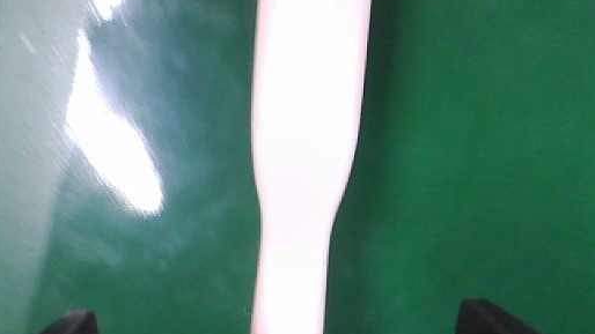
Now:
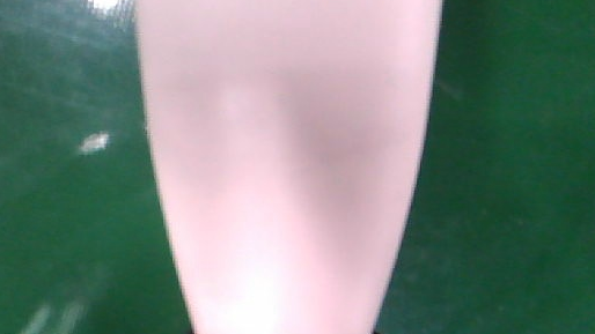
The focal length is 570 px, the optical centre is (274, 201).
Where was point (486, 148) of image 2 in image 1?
[399, 193]
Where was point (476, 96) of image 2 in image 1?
[390, 164]
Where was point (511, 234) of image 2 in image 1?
[421, 246]
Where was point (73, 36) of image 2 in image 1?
[178, 131]
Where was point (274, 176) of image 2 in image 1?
[278, 155]
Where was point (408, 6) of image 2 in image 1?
[332, 93]
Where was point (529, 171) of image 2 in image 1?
[426, 207]
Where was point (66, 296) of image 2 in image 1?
[154, 284]
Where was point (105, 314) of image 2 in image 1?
[176, 297]
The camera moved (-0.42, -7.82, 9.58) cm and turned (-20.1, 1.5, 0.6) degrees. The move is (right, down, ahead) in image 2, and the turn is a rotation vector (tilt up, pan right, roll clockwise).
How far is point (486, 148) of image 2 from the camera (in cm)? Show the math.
Same point in image 1: (399, 193)
Lens distortion: small
Without the rotation = (399, 193) rotated by (20.1, -1.5, -0.6) degrees = (390, -17)
Shift in y = -17 - 148 = -165 px
Pixels from centre = -17 - 201 = -218 px
Depth = (focal length * move down - pixels from centre * move ahead) / shift = (570 * (-7.82) - (-218) * 9.58) / (-165) = (-4457.4 - (-2088.44)) / (-165) = -2368.96 / (-165) = 14.4 cm
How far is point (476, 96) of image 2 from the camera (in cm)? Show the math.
Same point in image 1: (390, 164)
Lens distortion: small
Without the rotation = (390, 164) rotated by (20.1, -1.5, -0.6) degrees = (383, -51)
Shift in y = -51 - 96 = -147 px
Pixels from centre = -51 - 201 = -252 px
Depth = (focal length * move down - pixels from centre * move ahead) / shift = (570 * (-7.82) - (-252) * 9.58) / (-147) = (-4457.4 - (-2414.16)) / (-147) = -2043.24 / (-147) = 13.9 cm
